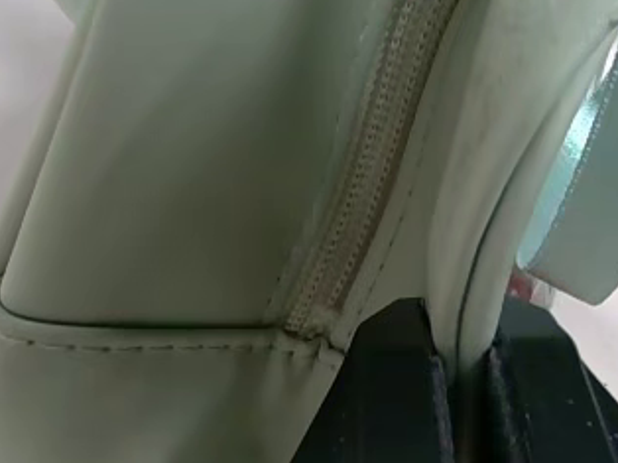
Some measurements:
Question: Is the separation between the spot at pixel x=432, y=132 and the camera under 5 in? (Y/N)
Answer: Y

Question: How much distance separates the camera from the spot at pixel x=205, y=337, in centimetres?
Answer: 11.0 cm

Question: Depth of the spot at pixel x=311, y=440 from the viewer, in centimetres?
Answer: 6.5 cm

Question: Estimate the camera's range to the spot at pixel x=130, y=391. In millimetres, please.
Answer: 111 mm

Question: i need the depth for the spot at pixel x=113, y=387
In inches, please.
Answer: 4.4 in

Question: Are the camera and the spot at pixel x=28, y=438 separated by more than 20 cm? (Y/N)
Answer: N

